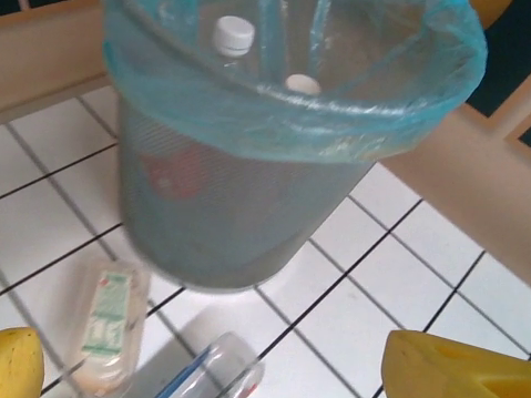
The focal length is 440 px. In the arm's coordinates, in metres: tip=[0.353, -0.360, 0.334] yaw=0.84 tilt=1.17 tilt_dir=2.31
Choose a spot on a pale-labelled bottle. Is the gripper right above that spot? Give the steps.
Pale-labelled bottle: at (111, 322)
Spot straight below the gripper: below the picture
Offset right in the picture ≈ -0.023 m
Offset up in the picture ≈ 0.114 m
Picture right, in the arm's axes = (cos(yaw), sin(yaw)) = (cos(0.84), sin(0.84)) = (0.667, 0.745)
Picture up, in the arm's axes = (-sin(yaw), cos(yaw)) = (-0.745, 0.667)
Move = offset right × picture right + offset up × picture up = -0.023 × (0.667, 0.745) + 0.114 × (-0.745, 0.667) = (-0.100, 0.059) m
New position = tip + move = (0.353, -0.360) + (-0.100, 0.059) = (0.253, -0.301) m
Length of the move = √((-0.100)² + 0.059²) = 0.116 m
Lined up (within 0.02 m)? 0.116 ≥ 0.02, so no
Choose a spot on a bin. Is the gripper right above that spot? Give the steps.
Bin: at (218, 211)
Spot straight below the gripper: below the picture
Offset right in the picture ≈ 0.043 m
Offset up in the picture ≈ 0.163 m
Picture right, in the arm's axes = (cos(yaw), sin(yaw)) = (cos(0.84), sin(0.84)) = (0.667, 0.745)
Picture up, in the arm's axes = (-sin(yaw), cos(yaw)) = (-0.745, 0.667)
Move = offset right × picture right + offset up × picture up = 0.043 × (0.667, 0.745) + 0.163 × (-0.745, 0.667) = (-0.093, 0.141) m
New position = tip + move = (0.353, -0.360) + (-0.093, 0.141) = (0.260, -0.219) m
Length of the move = √((-0.093)² + 0.141²) = 0.169 m
Lined up (within 0.02 m)? 0.169 ≥ 0.02, so no
